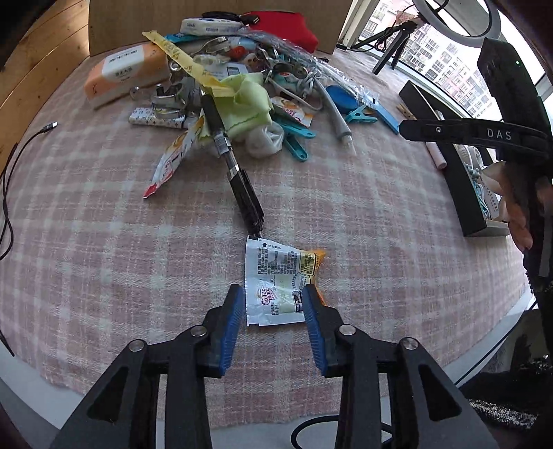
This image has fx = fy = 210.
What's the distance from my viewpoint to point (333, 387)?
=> 133 millimeters
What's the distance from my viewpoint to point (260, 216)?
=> 155 millimeters
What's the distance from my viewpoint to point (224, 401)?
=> 115 millimeters
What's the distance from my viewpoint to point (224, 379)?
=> 121 millimeters
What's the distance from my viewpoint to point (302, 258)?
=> 149 millimeters
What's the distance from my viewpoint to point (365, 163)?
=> 211 millimeters
